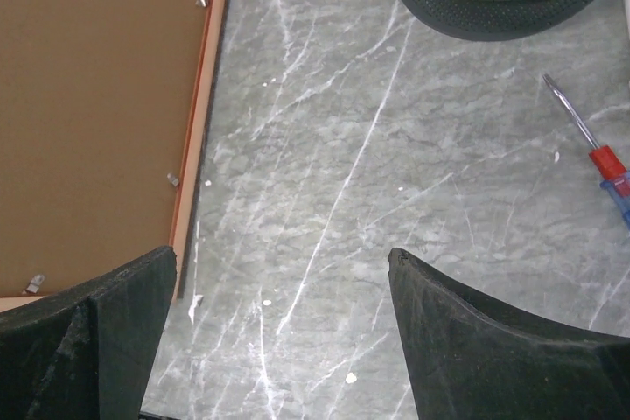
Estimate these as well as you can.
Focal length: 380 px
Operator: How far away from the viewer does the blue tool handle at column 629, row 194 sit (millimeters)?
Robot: The depth is 285 mm.
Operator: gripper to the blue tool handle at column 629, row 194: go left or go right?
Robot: Hmm, right.
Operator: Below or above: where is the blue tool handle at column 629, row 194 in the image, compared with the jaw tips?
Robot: In the image, the blue tool handle at column 629, row 194 is above the jaw tips.
